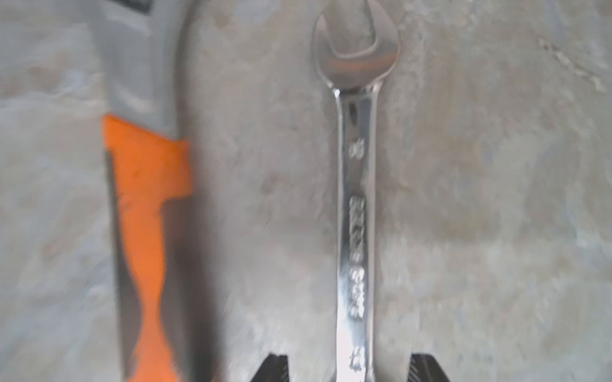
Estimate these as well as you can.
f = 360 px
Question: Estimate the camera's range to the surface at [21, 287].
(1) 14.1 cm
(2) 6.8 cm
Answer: (1)

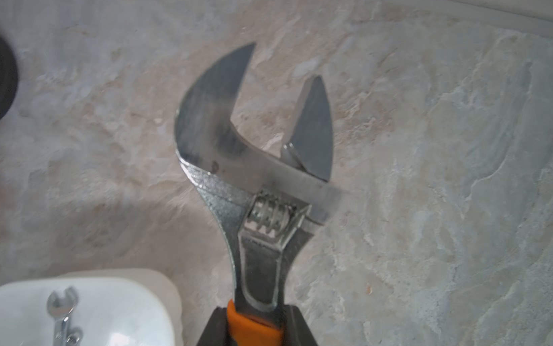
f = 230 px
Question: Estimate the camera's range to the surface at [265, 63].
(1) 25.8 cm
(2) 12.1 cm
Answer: (1)

